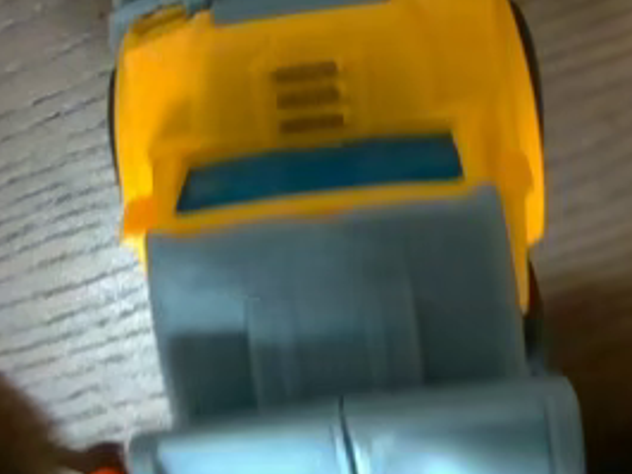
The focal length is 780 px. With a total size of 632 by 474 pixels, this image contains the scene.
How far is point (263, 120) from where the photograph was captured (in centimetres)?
9.3

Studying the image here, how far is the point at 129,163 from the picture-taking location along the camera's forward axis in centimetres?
9.8

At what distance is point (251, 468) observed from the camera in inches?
3.15

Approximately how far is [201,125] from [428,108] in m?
0.03

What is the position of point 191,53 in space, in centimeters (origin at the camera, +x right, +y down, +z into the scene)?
(-1.5, -2.3, 9.4)

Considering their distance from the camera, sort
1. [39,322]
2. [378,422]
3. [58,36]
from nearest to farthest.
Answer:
[378,422] < [58,36] < [39,322]

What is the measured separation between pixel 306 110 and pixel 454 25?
0.068ft

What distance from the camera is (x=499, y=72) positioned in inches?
3.73

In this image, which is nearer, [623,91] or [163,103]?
[163,103]

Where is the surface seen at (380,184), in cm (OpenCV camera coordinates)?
(0.7, -0.6, 8.5)

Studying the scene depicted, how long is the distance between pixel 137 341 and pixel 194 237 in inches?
3.59

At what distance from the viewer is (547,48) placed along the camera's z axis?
136mm

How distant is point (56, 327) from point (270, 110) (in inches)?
3.64

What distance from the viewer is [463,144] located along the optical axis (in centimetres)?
9.0

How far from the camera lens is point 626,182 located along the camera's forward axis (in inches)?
5.83

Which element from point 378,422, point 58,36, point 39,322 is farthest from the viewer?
point 39,322

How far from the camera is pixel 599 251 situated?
0.15 metres

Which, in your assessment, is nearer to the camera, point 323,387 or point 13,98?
point 323,387

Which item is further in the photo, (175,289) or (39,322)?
(39,322)

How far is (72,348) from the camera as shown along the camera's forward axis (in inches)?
6.50

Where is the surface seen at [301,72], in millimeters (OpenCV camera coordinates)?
(-2, -20, 93)

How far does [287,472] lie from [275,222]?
0.03 m

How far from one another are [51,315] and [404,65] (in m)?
0.10
